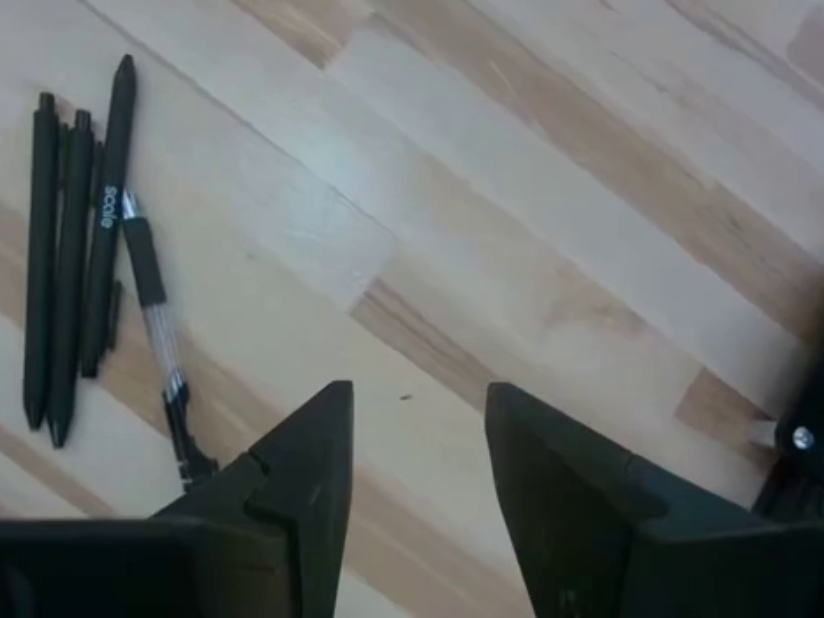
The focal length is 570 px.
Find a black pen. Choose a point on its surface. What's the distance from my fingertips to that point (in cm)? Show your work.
Where the fingertips would meet: pixel (423, 402), depth: about 10.9 cm
Black pen: pixel (122, 110), depth: about 25.6 cm
Ahead = object depth - fingertip depth = 25.6 - 10.9 = 14.7 cm
Right of the fingertips: about -12.1 cm
Down from the fingertips: about -10.6 cm
Total distance = sqrt(ahead^2 + right^2 + down^2) = sqrt(14.7^2 + (-12.1)^2 + (-10.6)^2) = 21.8 cm
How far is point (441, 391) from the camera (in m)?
0.266
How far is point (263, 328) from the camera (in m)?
0.258
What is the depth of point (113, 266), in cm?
24.9
